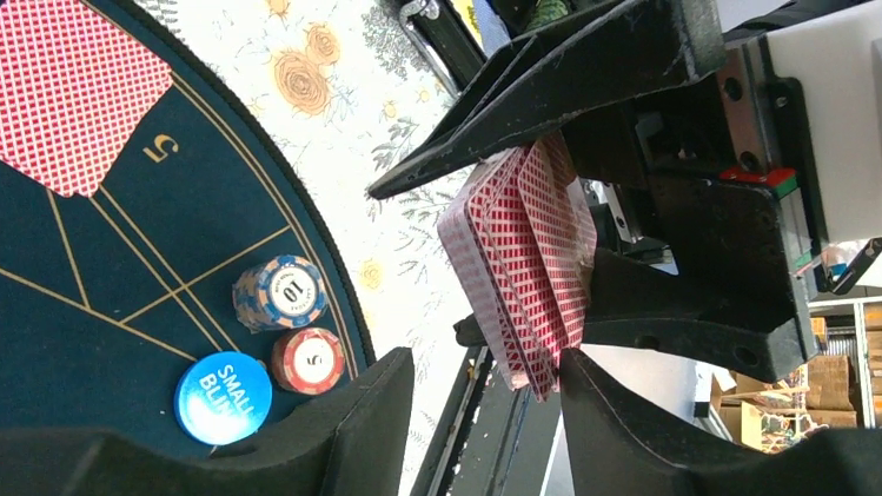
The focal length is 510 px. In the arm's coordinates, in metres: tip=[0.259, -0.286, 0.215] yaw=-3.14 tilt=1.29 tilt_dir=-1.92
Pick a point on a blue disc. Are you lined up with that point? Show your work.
Blue disc: pixel (224, 388)
Where the gripper would land if lowered vertically: (488, 351)
Error right in the picture ≈ 0.007 m (measured parallel to the ground, though from here the point appears left of the landing spot)
Error up in the picture ≈ -0.004 m
Picture right, in the arm's axes = (cos(yaw), sin(yaw)) = (cos(-3.14), sin(-3.14)) = (-1.000, -0.002)
Picture up, in the arm's axes = (-sin(yaw), cos(yaw)) = (0.002, -1.000)
Move = error right · picture right + error up · picture up = 0.007 · (-1.000, -0.002) + (-0.004) · (0.002, -1.000) = (-0.007, 0.004) m
Goal = tip + move = (0.259, -0.286) + (-0.007, 0.004) = (0.252, -0.282) m
Distance to move = √((-0.007)² + 0.004²) = 0.008 m
Lined up (within 0.02 m)? 0.008 < 0.02, so yes
